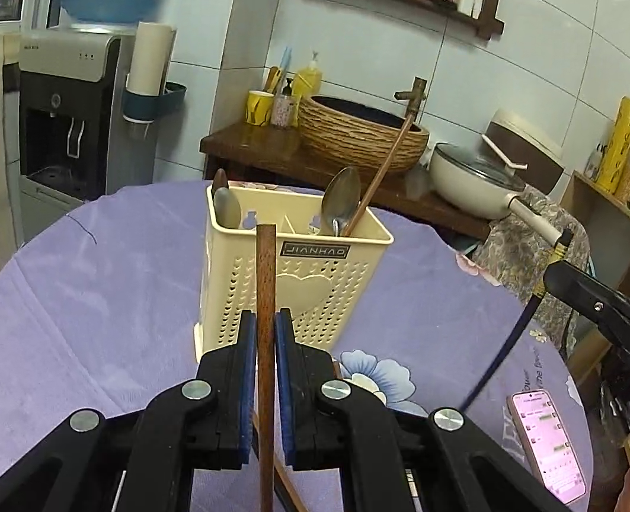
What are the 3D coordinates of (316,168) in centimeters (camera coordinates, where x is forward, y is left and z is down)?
(87.7, -0.5, -21.5)

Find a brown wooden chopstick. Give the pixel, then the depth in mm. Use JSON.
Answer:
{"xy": [266, 278], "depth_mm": 117}

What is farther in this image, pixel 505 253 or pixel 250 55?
pixel 250 55

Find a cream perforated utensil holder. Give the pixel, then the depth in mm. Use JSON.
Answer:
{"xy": [295, 281], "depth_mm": 274}

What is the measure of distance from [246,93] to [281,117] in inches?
5.50

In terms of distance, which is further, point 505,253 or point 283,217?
point 505,253

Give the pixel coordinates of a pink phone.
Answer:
(547, 444)

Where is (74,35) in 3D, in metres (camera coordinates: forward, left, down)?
(0.558, 0.515, -0.482)

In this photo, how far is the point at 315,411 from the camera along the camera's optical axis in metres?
0.077

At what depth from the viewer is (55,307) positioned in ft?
0.979

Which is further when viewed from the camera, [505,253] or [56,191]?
[505,253]

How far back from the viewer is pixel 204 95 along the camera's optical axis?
0.875 m

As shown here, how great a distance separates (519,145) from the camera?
944 mm

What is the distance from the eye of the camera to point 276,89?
1.145 meters

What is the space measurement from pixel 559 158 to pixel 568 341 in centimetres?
59.4

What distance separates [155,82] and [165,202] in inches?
14.24

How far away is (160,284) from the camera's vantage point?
37.9cm

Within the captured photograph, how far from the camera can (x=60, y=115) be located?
67.2 cm

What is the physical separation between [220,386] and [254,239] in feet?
0.532

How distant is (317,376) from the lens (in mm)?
87
